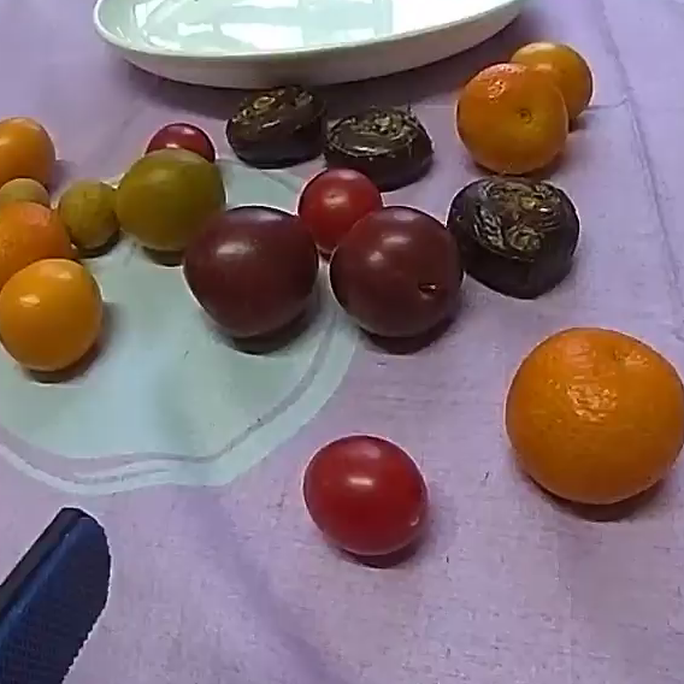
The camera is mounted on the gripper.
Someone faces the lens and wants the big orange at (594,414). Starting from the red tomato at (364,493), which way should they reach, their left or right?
left
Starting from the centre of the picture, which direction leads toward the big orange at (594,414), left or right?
right
